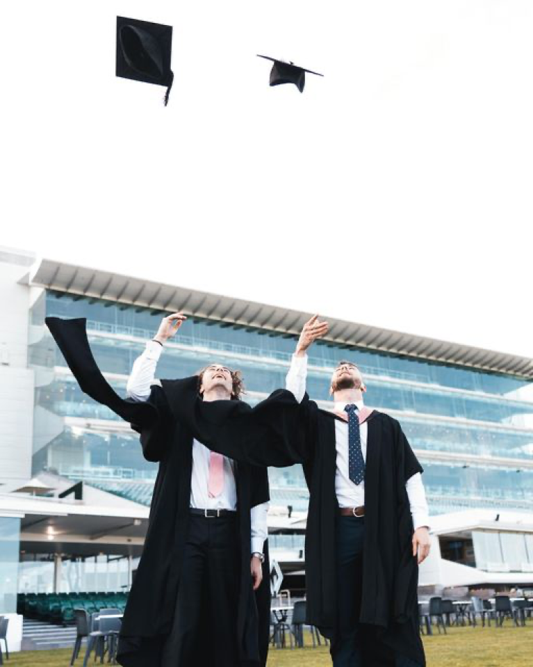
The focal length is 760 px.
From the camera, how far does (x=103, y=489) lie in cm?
3294

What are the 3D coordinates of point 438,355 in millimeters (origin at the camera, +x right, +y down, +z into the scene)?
(11216, 1453, 49406)

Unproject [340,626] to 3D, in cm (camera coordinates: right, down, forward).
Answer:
(35, 139, 360)

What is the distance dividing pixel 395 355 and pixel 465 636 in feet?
111

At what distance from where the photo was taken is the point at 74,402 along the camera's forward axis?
1355 inches

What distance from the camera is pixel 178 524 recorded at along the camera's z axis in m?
3.66

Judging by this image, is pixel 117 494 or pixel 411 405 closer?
pixel 117 494

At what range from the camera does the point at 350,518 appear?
3.75m

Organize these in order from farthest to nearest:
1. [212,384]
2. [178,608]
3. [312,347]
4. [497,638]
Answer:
1. [312,347]
2. [497,638]
3. [212,384]
4. [178,608]

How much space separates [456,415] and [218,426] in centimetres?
4628

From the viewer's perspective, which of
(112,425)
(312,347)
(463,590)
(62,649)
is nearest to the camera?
(62,649)

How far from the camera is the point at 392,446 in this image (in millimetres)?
3965

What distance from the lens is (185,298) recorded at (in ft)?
132

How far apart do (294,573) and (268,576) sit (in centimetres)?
3202

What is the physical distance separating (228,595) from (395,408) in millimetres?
42188

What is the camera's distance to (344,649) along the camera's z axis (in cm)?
360

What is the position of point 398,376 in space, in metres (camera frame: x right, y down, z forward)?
(8.23, 2.69, 47.12)

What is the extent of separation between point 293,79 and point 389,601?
6.14 meters

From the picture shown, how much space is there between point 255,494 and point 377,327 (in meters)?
42.2

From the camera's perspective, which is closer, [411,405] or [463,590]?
[463,590]

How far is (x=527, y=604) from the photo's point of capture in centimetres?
1800

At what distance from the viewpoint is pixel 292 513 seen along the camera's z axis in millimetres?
36344

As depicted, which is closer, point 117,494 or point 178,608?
point 178,608
